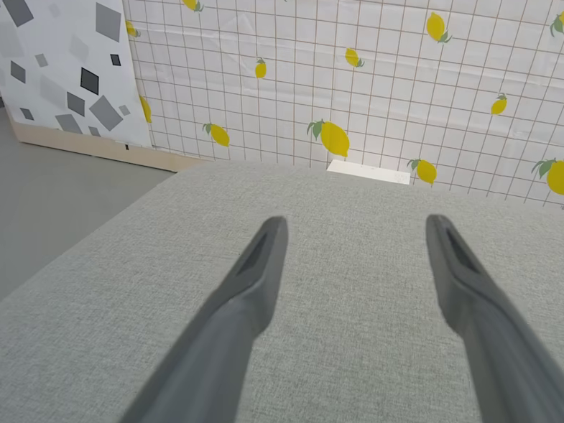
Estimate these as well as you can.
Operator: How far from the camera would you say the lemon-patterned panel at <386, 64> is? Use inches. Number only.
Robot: 30.9
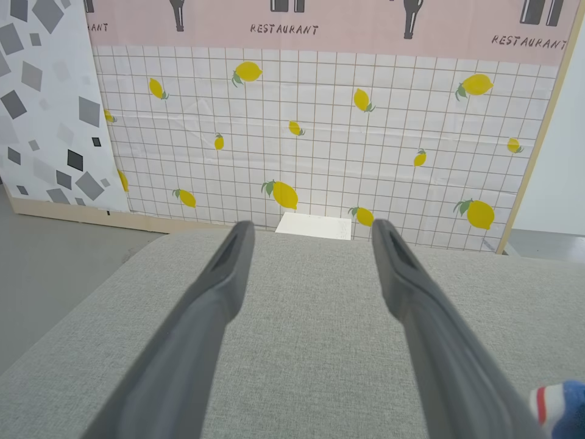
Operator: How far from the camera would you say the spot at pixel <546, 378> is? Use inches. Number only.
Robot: 8.8
